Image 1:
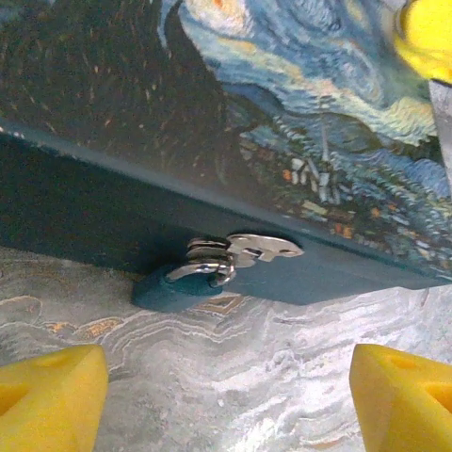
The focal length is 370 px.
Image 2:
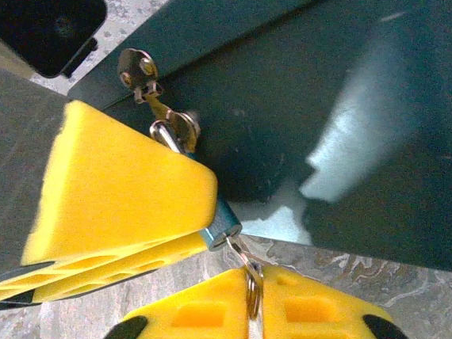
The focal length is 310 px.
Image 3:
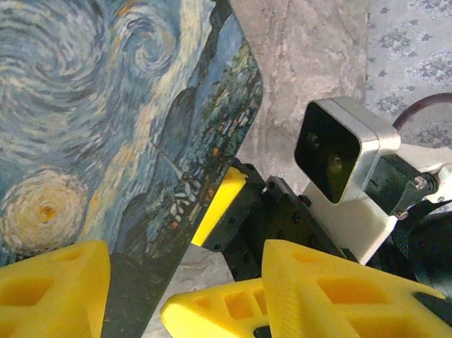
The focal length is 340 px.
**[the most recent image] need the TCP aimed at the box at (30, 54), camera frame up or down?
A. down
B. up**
B

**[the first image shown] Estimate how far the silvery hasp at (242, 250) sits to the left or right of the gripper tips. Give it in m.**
0.004 m to the right

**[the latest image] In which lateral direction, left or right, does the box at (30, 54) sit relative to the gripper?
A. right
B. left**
B

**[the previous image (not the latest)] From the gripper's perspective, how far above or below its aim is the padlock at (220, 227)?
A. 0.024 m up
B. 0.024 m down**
A

